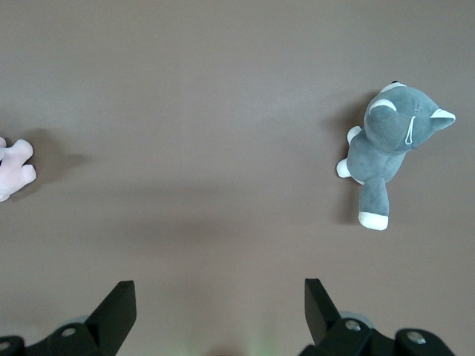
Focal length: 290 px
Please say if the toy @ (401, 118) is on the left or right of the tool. The side of the gripper that the toy @ (401, 118) is on is the right.
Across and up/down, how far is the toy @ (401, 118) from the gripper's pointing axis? The sideways and vertical offset from the gripper's axis to the toy @ (401, 118) is 278 millimeters right and 123 millimeters up.
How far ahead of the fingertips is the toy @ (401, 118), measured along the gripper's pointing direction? Measured along the approach axis, the fingertips are short of the toy @ (401, 118) by 313 millimeters.
